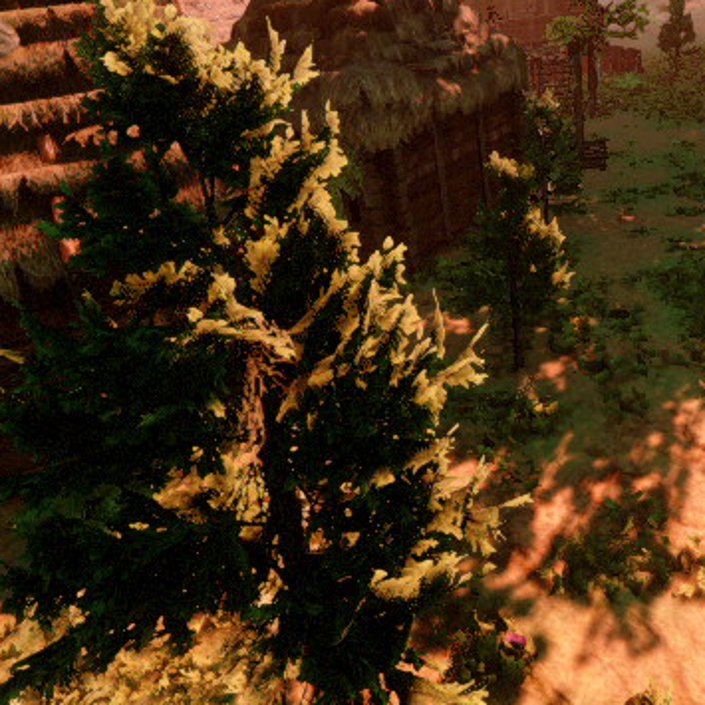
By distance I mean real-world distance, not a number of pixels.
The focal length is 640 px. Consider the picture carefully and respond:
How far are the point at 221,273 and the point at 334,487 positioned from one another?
141cm

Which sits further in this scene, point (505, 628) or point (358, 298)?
point (505, 628)

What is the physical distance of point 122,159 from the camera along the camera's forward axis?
10.2 feet

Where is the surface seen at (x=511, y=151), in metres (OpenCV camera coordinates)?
(4.57, -5.77, 17.13)

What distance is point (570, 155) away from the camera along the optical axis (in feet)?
43.2

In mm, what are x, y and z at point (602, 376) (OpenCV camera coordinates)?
(4043, 371, 9877)

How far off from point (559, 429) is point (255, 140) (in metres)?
6.98

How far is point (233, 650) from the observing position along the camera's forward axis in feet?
24.9

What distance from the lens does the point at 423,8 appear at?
1422cm

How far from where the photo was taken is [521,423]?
940 cm

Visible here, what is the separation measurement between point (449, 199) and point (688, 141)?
32.7 ft

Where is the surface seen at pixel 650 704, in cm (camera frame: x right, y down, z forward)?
(268, 307, 584)

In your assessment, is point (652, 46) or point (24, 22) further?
point (652, 46)

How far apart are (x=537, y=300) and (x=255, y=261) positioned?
6.16 meters

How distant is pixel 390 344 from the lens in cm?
410

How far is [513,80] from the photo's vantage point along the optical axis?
49.7 feet

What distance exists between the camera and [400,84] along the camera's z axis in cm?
1248

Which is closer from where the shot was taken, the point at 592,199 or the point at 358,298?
the point at 358,298

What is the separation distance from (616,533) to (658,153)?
51.8 ft

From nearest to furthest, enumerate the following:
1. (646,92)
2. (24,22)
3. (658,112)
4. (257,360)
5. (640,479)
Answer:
(257,360), (640,479), (24,22), (658,112), (646,92)

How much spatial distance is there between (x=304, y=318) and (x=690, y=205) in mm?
14957

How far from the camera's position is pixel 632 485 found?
8.06 m

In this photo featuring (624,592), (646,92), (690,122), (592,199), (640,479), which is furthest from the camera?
(646,92)
